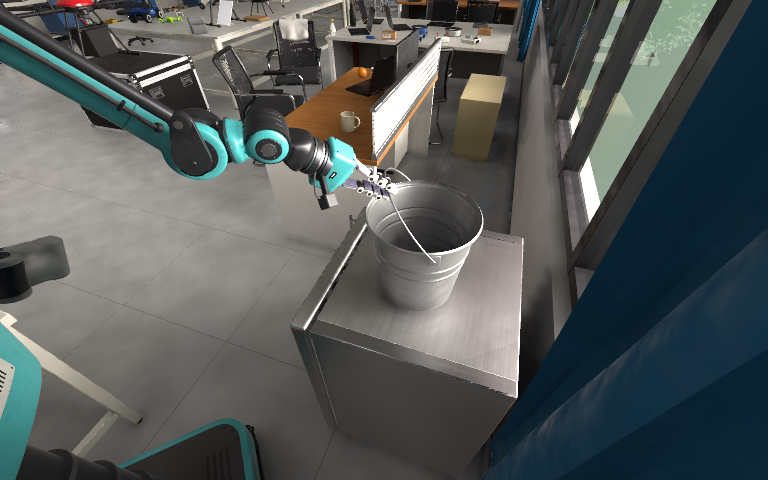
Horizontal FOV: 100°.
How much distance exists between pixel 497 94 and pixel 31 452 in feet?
10.819

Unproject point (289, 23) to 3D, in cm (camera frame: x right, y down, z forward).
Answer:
(-104.4, -239.2, 354.3)

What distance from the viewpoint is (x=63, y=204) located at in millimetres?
2625

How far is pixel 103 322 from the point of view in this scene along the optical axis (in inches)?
71.59

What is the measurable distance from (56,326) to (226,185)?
4.843 ft

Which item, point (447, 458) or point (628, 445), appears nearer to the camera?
point (628, 445)

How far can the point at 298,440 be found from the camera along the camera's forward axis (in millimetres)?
1390

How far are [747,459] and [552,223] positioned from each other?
115.8 centimetres

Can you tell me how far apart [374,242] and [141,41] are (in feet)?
27.780

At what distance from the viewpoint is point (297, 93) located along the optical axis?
4482 mm

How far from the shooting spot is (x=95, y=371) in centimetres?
161.3

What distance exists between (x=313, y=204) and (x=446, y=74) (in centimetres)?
185.2

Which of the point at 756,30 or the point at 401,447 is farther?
the point at 401,447

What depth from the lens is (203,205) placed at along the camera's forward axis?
2611mm

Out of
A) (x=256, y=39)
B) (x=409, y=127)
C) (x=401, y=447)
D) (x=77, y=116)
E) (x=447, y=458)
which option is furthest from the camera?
(x=256, y=39)

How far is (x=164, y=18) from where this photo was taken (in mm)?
4297

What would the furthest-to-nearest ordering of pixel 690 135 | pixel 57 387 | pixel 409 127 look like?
1. pixel 409 127
2. pixel 57 387
3. pixel 690 135

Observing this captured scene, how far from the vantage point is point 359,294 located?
0.909 m

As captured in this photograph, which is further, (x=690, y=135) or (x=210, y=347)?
(x=210, y=347)

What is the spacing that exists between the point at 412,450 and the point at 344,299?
0.739 m

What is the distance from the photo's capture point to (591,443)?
24.6 centimetres

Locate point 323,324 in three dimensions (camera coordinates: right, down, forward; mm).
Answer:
(-158, 221, 838)

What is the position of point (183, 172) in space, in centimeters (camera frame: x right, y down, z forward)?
(-27.8, -9.4, 44.5)
